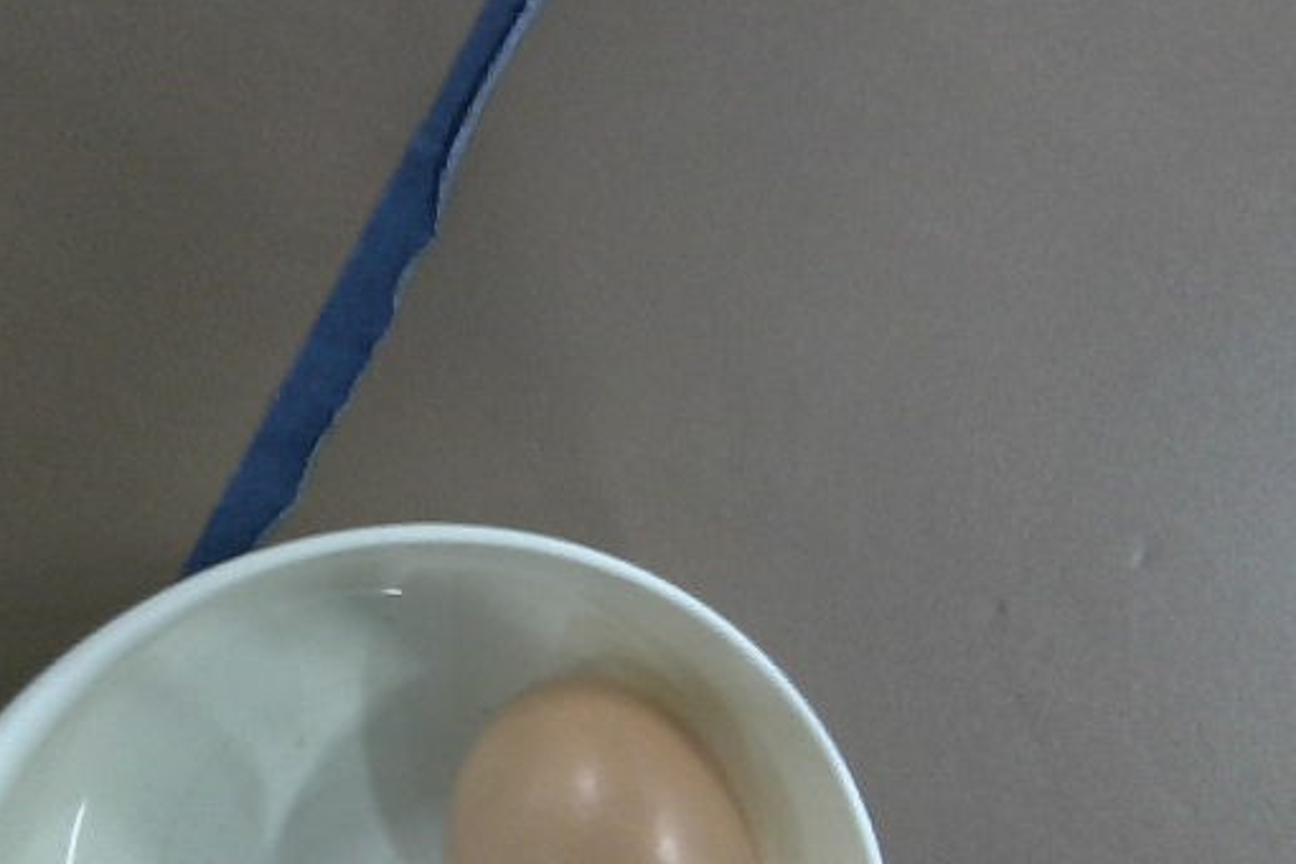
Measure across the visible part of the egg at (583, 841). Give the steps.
Real size ~ 4.1 cm
Opposite edges: (448, 841), (753, 841)
Size in pixels = 753 - 448 = 305 px
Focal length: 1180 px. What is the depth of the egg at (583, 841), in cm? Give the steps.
Distance from the camera = focal length * real size / size in pixels = 1180 * 4.1 / 305 = 15.9 cm
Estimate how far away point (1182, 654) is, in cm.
21.0
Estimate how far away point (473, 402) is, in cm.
18.0
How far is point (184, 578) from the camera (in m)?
0.17
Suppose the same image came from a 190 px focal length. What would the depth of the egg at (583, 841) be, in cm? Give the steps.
Distance from the camera = focal length * real size / size in pixels = 190 * 4.1 / 305 = 2.6 cm
